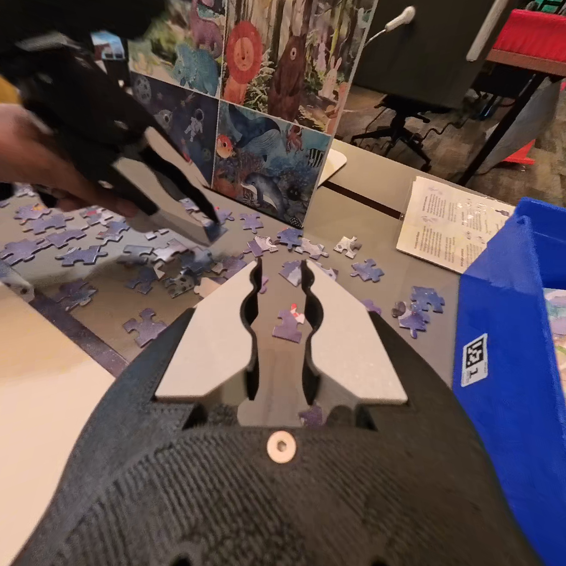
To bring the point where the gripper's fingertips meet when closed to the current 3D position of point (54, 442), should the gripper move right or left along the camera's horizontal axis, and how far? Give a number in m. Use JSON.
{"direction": "left", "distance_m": 0.159}

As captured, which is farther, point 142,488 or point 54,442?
point 54,442

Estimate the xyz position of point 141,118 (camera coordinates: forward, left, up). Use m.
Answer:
(0.201, 0.120, 0.139)

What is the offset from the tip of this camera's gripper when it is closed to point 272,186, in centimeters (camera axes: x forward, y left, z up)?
(15.8, 1.3, 11.2)

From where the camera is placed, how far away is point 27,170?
0.572ft

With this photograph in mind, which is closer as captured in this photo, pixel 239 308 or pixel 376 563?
pixel 376 563

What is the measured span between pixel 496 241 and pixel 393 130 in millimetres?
2115

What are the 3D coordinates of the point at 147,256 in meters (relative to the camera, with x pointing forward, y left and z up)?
(0.271, 0.155, 0.030)

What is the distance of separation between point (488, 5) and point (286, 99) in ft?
0.590

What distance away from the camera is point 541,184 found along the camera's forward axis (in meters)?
1.962

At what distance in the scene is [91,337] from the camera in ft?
0.692

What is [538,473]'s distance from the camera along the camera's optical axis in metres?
0.108

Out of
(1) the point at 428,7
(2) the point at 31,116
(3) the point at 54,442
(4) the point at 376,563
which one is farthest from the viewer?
(1) the point at 428,7

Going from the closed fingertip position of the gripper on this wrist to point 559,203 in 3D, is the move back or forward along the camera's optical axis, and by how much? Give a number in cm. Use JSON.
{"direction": "forward", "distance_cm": 164.8}

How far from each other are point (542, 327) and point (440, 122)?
11.261 ft

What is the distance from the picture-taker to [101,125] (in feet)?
0.545

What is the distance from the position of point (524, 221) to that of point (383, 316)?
0.142m

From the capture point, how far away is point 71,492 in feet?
0.153

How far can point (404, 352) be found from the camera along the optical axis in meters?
0.076

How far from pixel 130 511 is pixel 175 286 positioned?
0.751 feet

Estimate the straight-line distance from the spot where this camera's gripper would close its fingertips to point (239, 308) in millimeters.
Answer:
66

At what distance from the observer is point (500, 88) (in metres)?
1.138

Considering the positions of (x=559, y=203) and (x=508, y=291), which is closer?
(x=508, y=291)

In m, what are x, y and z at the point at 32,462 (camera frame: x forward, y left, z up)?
(0.158, 0.167, -0.119)

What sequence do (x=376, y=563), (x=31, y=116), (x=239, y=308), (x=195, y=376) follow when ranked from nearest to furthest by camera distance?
(x=376, y=563) → (x=195, y=376) → (x=239, y=308) → (x=31, y=116)

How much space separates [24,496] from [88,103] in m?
0.258

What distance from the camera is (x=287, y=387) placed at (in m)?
0.201
